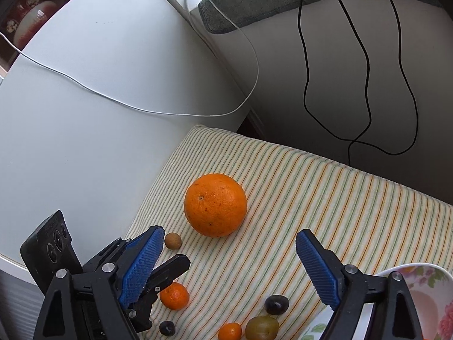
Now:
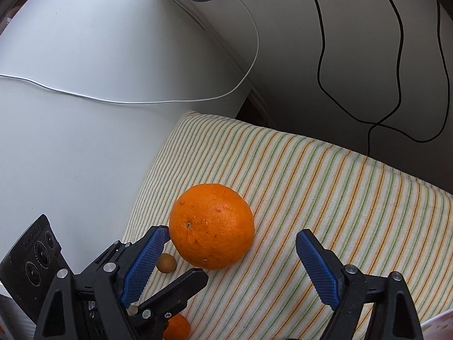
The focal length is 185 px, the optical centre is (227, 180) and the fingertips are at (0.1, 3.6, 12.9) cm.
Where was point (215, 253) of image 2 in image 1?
[218, 218]
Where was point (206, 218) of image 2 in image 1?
[214, 192]
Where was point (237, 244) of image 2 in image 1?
[234, 212]
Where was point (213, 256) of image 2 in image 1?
[217, 221]
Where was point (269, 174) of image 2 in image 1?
[258, 172]
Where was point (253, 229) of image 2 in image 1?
[246, 205]
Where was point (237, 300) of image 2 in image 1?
[231, 266]
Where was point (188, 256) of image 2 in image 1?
[198, 222]
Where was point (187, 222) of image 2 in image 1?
[200, 196]
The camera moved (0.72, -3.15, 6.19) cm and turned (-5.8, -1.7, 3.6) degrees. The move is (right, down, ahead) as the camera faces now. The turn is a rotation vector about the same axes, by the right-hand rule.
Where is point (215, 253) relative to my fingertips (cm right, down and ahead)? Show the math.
Same point in image 1: (218, 218)
Lens distortion: small
Without the rotation = (218, 218) rotated by (5.8, 1.7, -3.6) degrees = (225, 199)
Disparity in y = 199 − 253 = -54 px
Pixels from centre = 199 − 180 = 19 px
Depth = (focal length × move down − pixels from centre × move ahead) ÷ disparity = (185 × (-3.15) − 19 × 6.19) ÷ (-54) = (-582.75 − 117.61) ÷ (-54) = -700.36 ÷ (-54) = 13.0 cm
Right of the camera ≈ -0.9 cm
Down from the camera ≈ 5.5 cm
From the fingertips = (right, down, depth) − fingertips = (-0.9, 5.5, 13.0) − (0.1, 3.6, 12.9) = (-1.0, 1.9, 0.1) cm
If I closed now, would that point be between the fingertips? maybe
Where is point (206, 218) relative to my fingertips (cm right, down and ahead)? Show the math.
Same point in image 1: (214, 192)
Lens distortion: small
Without the rotation = (214, 192) rotated by (5.8, 1.7, -3.6) degrees = (220, 174)
Disparity in y = 174 − 218 = -44 px
Pixels from centre = 174 − 180 = -6 px
Depth = (focal length × move down − pixels from centre × move ahead) ÷ disparity = (185 × (-3.15) − (-6) × 6.19) ÷ (-44) = (-582.75 − (-37.14)) ÷ (-44) = -545.61 ÷ (-44) = 12.4 cm
Right of the camera = (x − centre x) × depth ÷ focal length = (206 − 227) × 12.4 ÷ 185 = -1.4 cm
Down from the camera = (y − centre y) × depth ÷ focal length = (218 − 180) × 12.4 ÷ 185 = 2.5 cm
From the fingertips = (right, down, depth) − fingertips = (-1.4, 2.5, 12.4) − (0.1, 3.6, 12.9) = (-1.5, -1.1, -0.5) cm
If I closed now, would that point be between the fingertips? maybe
